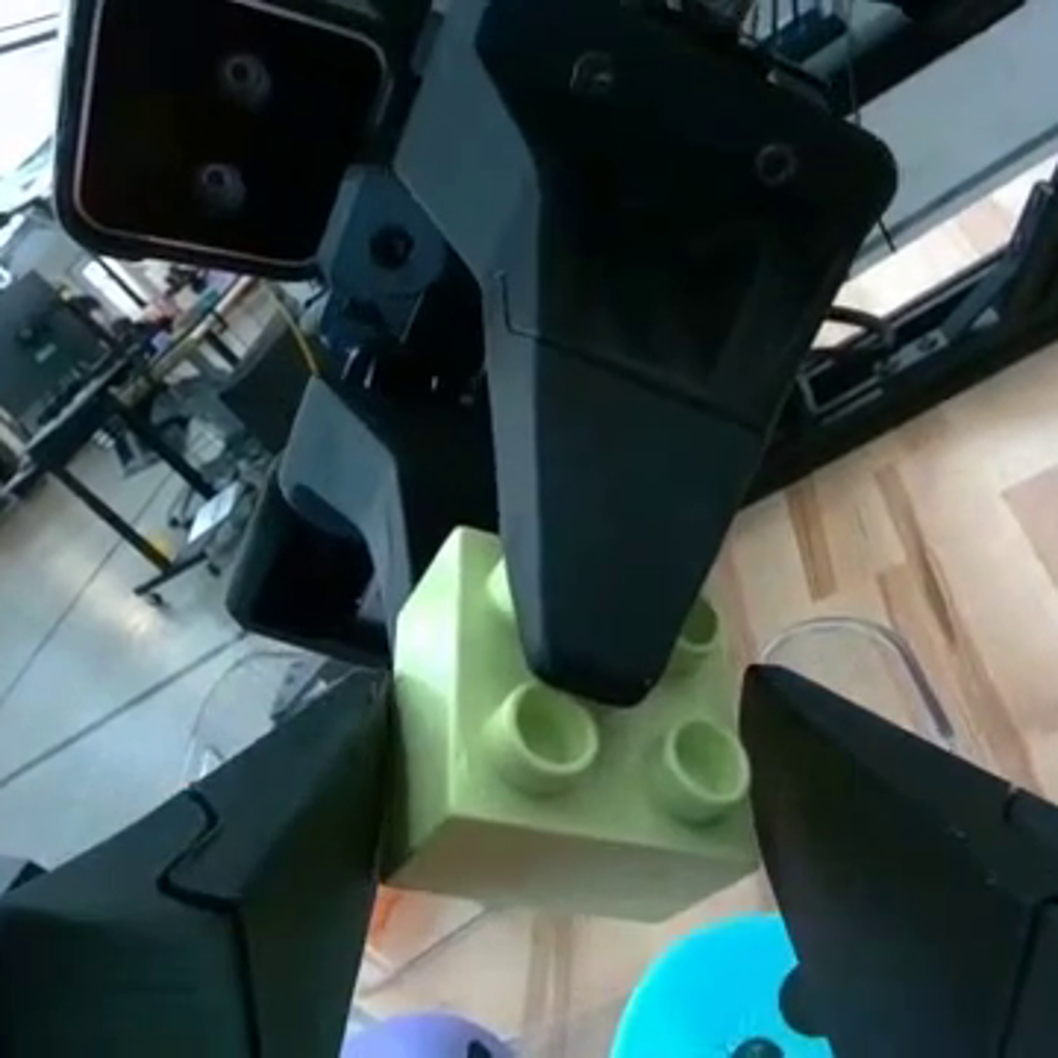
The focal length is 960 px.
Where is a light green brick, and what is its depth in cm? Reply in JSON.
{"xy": [574, 809], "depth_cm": 8.3}
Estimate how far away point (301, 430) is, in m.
0.15
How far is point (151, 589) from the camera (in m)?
5.01
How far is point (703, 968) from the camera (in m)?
0.23
